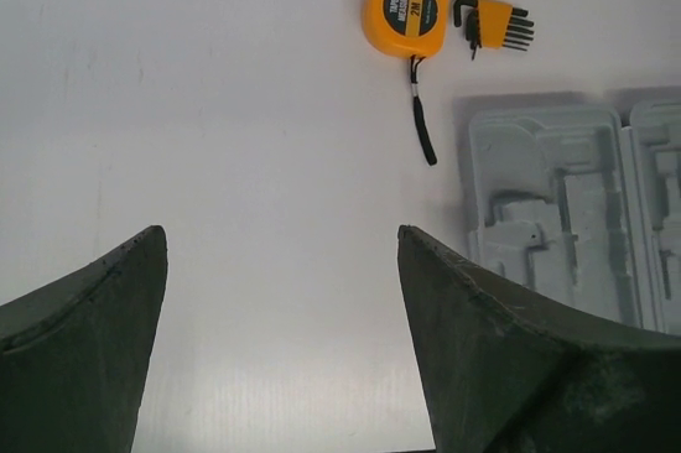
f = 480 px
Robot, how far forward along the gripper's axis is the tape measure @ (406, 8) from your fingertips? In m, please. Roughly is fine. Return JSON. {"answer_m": 0.22}
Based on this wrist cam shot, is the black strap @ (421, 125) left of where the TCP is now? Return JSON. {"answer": false}
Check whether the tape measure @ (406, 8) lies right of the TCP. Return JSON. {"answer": true}
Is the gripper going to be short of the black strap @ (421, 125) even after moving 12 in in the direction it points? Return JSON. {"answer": false}
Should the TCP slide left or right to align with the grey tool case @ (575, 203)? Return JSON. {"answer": "right"}
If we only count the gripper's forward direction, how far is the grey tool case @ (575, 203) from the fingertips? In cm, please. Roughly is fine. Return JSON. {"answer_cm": 13}
